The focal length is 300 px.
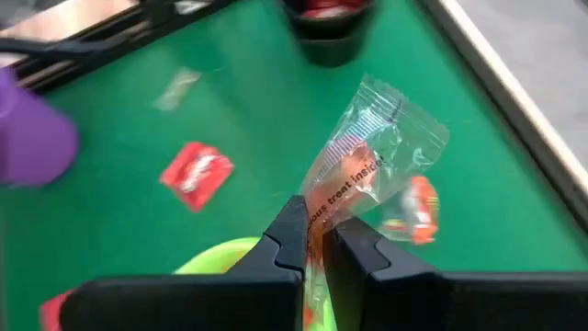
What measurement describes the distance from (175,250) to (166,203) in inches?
2.59

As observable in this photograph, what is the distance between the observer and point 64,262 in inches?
16.46

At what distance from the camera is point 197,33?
489 millimetres

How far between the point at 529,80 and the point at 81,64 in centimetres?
152.3

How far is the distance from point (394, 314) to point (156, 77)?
516 millimetres

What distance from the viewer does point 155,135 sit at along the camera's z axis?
44.9cm

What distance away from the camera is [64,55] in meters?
0.464

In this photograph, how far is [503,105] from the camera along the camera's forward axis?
0.363 meters

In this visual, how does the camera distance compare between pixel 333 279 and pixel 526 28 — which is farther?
pixel 526 28

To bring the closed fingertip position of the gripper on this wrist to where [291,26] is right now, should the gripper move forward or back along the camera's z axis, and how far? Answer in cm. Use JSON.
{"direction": "forward", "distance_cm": 24.9}

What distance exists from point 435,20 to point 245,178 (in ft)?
1.138

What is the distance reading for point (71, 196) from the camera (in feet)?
1.464

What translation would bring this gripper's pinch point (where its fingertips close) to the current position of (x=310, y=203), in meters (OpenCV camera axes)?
(-0.005, -0.006, -0.017)

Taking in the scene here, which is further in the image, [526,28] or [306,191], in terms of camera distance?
[526,28]

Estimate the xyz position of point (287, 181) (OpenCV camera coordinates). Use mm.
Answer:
(-7, 23, 394)

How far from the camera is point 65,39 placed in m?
0.509

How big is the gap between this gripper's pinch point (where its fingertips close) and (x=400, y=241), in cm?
27.1

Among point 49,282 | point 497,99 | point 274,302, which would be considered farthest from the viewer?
point 49,282

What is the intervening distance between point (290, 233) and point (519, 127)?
1.292 ft

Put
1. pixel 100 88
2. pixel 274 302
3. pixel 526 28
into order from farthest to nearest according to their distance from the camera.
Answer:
pixel 526 28
pixel 100 88
pixel 274 302

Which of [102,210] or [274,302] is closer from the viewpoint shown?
[274,302]

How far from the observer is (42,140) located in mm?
392

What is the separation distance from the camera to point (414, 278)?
42 mm

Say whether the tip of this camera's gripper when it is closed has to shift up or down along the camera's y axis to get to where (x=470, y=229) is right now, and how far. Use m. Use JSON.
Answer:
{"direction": "down", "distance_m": 0.057}

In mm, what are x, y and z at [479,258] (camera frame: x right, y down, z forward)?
(209, 106, 331)

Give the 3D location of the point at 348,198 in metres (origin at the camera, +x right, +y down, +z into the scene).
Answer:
(0.016, 0.010, 0.085)

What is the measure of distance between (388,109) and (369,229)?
0.036 m
